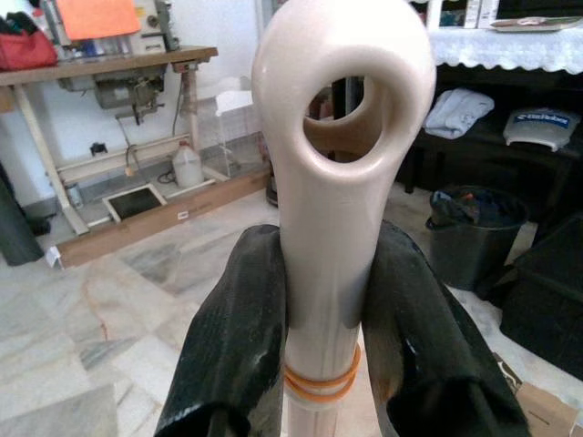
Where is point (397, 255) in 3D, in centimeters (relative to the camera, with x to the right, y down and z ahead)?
(2.2, 0.8, 8.1)

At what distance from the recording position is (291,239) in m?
0.075

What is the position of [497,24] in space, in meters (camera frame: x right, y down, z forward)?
(0.616, -0.585, 1.121)

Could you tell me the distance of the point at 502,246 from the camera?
105.9 centimetres

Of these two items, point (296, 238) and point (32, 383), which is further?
point (32, 383)

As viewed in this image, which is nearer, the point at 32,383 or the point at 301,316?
the point at 301,316

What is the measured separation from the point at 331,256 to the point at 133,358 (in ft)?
3.633

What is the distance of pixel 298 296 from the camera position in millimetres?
83

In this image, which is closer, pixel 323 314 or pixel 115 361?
pixel 323 314

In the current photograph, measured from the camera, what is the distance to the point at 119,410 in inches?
35.27

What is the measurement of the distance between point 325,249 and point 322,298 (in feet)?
0.047

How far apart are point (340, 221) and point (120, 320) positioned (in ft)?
4.045

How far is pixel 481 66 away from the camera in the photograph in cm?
115.9

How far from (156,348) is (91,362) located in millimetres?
174

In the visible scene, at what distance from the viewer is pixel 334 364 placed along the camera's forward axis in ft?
0.326

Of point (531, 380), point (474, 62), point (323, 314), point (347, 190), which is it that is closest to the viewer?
point (347, 190)

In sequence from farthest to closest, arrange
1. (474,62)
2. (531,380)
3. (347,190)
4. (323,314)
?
(474,62), (531,380), (323,314), (347,190)

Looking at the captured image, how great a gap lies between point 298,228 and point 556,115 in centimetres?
131.8

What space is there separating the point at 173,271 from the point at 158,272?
0.172 feet

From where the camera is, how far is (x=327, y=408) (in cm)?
11.4

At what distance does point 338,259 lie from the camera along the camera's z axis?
0.074 metres

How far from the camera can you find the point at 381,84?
0.201 feet

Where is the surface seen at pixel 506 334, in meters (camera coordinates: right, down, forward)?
(0.573, 0.321, 1.000)
